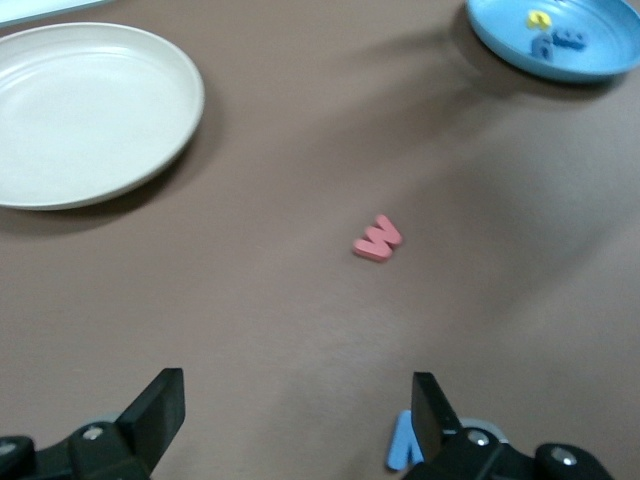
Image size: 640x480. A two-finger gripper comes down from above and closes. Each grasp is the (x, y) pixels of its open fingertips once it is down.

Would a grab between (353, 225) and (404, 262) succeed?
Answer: Yes

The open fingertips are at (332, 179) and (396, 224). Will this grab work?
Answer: No

